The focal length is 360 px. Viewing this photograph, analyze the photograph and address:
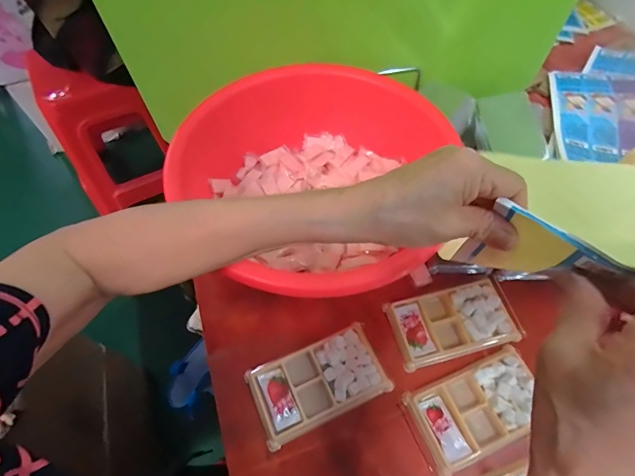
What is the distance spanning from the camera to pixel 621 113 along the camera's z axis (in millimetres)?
559

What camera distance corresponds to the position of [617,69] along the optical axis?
620 millimetres

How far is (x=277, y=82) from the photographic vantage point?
47.3 cm

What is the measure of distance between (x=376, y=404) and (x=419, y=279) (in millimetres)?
152

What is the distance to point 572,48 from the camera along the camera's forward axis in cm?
68.5

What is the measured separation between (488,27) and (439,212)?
42.4cm

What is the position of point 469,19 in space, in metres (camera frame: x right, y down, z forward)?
(0.201, -0.289, 0.484)

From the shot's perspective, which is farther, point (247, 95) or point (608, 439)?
point (247, 95)

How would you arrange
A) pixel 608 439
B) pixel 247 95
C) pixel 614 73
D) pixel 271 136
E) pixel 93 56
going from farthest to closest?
pixel 93 56, pixel 614 73, pixel 271 136, pixel 247 95, pixel 608 439

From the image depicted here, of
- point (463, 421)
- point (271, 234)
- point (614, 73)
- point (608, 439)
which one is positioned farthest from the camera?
point (614, 73)

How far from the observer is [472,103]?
20.58 inches

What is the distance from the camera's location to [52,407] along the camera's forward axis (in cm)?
63.6

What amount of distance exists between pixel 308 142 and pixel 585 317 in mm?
422

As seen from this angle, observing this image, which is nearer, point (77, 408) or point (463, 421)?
point (463, 421)

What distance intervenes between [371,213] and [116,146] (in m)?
1.499

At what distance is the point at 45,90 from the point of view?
2.934ft

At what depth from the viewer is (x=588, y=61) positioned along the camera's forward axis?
2.147ft

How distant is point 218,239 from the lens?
24.3 cm

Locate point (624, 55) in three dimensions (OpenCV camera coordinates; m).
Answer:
(0.545, -0.324, 0.645)

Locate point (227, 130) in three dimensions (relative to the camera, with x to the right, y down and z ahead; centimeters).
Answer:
(-11.6, -13.9, 47.2)

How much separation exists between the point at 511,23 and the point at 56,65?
973 mm

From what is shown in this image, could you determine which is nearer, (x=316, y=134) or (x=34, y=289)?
(x=34, y=289)

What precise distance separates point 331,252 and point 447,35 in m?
0.337
